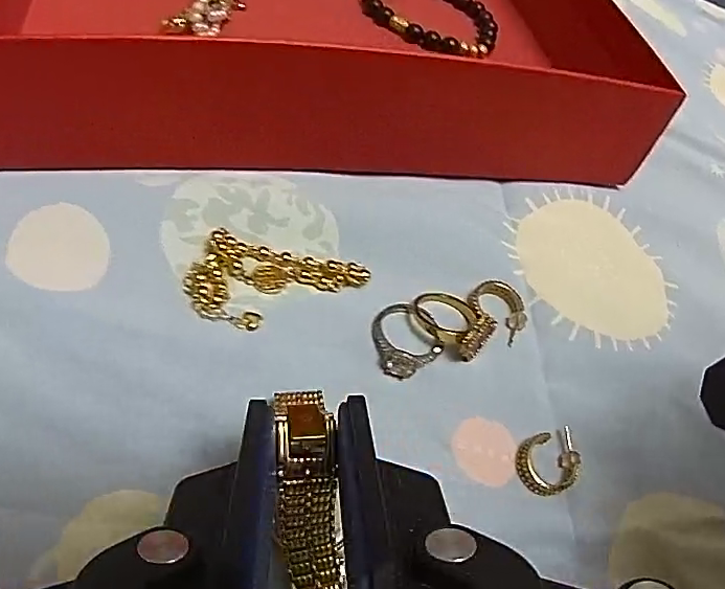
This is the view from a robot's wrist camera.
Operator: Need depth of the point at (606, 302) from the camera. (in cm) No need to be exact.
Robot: 21 cm
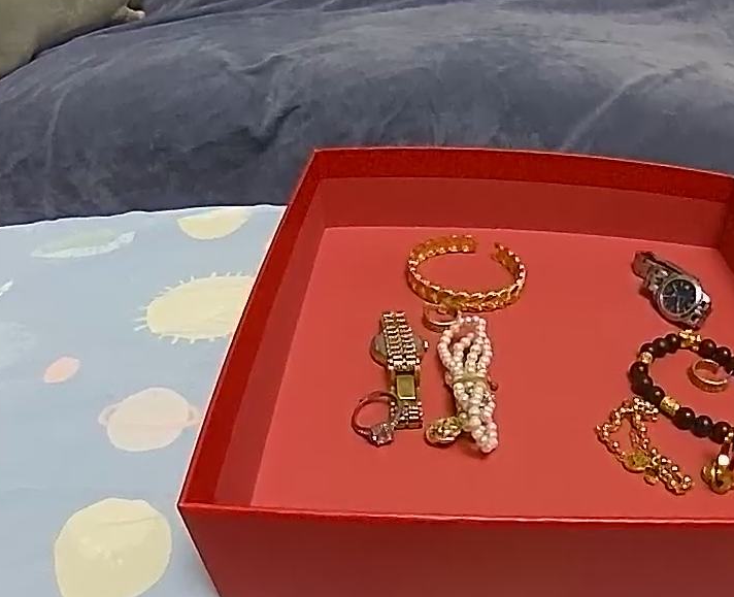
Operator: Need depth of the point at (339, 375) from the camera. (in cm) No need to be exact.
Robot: 26 cm
